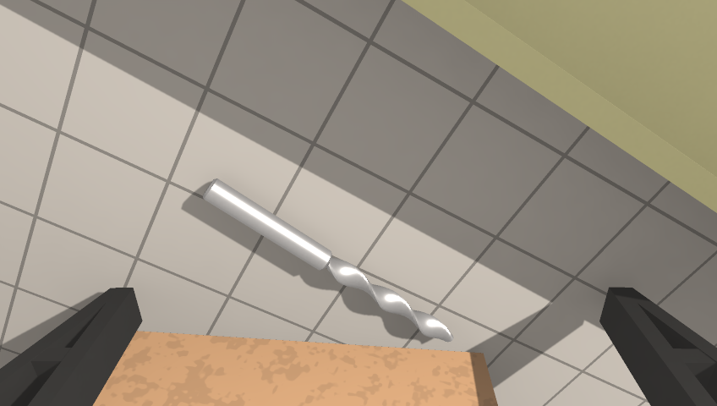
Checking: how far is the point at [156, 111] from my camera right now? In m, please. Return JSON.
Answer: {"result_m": 0.086}
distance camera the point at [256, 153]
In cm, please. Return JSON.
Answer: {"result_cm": 9.0}
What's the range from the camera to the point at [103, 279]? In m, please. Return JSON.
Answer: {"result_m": 0.105}
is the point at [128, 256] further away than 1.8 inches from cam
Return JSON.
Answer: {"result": true}
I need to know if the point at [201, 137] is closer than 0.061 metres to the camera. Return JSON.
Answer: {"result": false}
